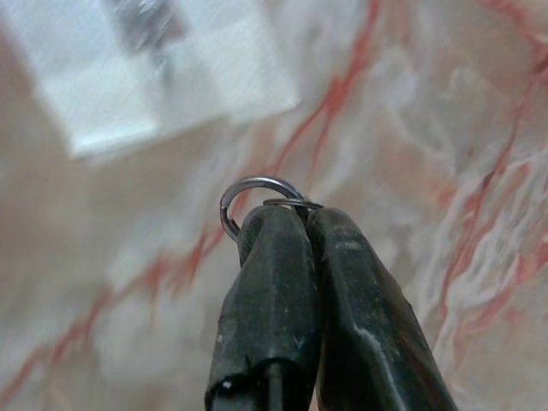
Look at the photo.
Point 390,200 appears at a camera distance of 226 mm.
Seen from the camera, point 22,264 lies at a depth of 144 mm.
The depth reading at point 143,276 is 168 mm.
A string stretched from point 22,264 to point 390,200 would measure 203 mm.
